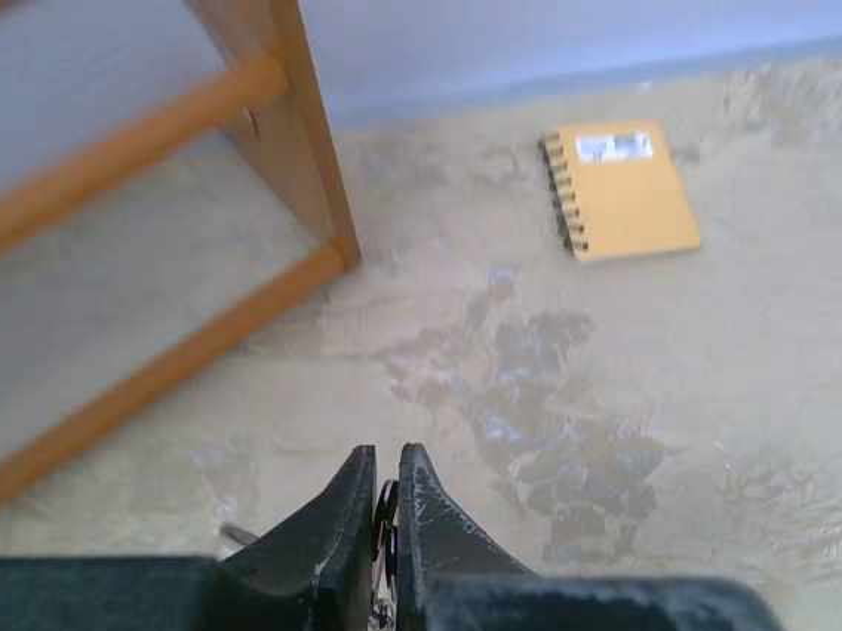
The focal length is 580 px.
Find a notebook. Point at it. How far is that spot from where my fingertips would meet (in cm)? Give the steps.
Where the fingertips would meet: pixel (390, 457), depth ≈ 14.8 cm
Notebook: pixel (620, 203), depth ≈ 36.8 cm
Ahead = object depth − fingertip depth = 36.8 − 14.8 = 22.0 cm
Right of the fingertips ≈ 13.5 cm
Down from the fingertips ≈ -12.5 cm
Straight-line distance = √(ahead² + right² + down²) = √(22.0² + 13.5² + (-12.5)²) = 28.7 cm
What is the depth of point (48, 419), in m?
0.337
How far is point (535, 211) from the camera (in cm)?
38.2
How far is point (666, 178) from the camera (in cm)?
37.6
